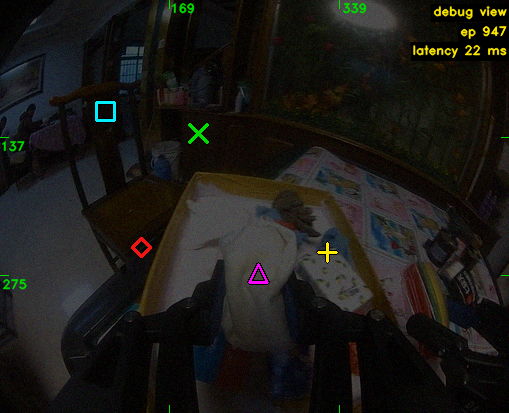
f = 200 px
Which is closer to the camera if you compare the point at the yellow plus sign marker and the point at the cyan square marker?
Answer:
Of the point at the yellow plus sign marker and the point at the cyan square marker, the shallower in depth is the point at the yellow plus sign marker.
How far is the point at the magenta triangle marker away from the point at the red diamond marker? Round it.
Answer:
From the point at the magenta triangle marker to the point at the red diamond marker it is 25 inches.
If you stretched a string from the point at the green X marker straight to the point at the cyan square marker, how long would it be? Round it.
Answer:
The direct distance between the point at the green X marker and the point at the cyan square marker works out to 38 inches.
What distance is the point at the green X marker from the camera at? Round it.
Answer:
As far as I can tell, the point at the green X marker is 58 inches from the camera.
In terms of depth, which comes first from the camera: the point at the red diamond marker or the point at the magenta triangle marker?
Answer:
Looking at the point at the red diamond marker and the point at the magenta triangle marker, what sits nearer the lens is the point at the magenta triangle marker.
